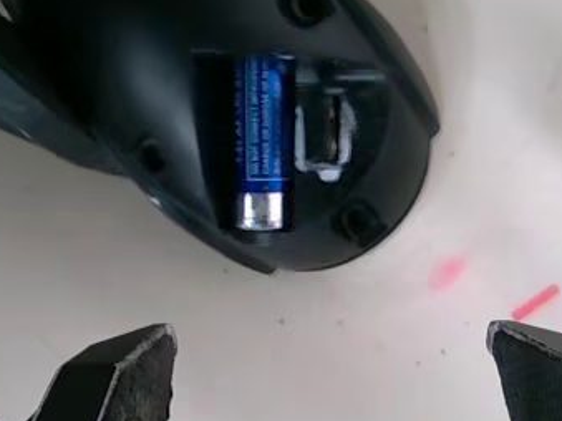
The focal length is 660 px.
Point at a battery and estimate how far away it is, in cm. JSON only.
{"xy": [262, 77], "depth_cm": 13.1}
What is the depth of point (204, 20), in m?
0.124
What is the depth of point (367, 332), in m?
0.162
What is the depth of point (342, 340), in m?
0.164
